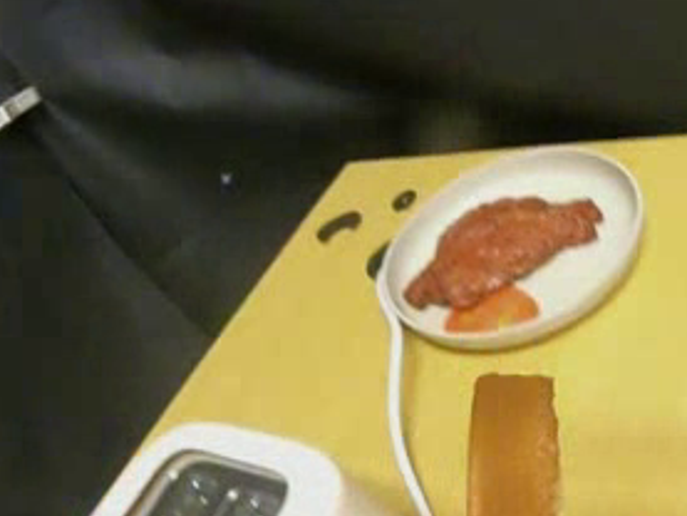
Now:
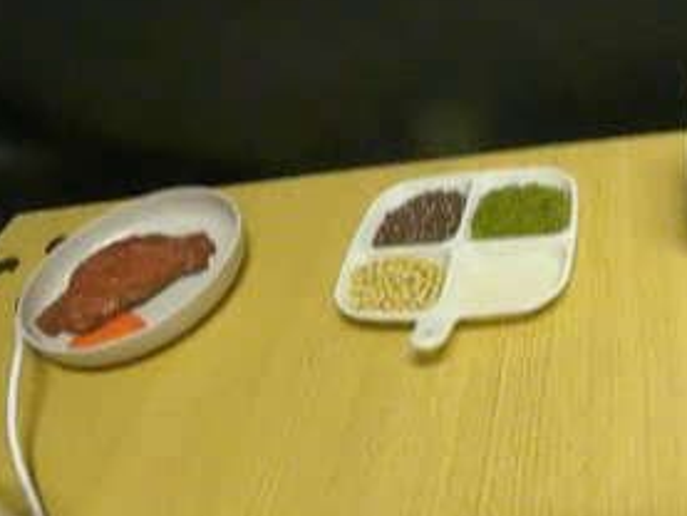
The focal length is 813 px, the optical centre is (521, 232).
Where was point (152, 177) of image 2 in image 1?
[511, 130]
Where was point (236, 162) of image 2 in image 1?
[609, 118]
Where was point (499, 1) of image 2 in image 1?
out of view
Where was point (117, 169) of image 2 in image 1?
[467, 120]
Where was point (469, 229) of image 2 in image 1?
out of view
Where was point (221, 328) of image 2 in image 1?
[625, 313]
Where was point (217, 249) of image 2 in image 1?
[606, 219]
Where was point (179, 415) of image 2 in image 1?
[595, 410]
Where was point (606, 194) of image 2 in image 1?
out of view
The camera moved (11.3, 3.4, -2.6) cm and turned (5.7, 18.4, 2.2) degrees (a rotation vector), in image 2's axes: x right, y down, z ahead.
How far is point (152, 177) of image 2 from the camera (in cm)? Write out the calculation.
Match in image 1: (511, 130)
Lens distortion: too large to triangulate
Depth by eye ≈ 74.9 cm
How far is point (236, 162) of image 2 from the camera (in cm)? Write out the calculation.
Match in image 1: (609, 118)
Lens distortion: too large to triangulate
Depth by eye ≈ 72.3 cm
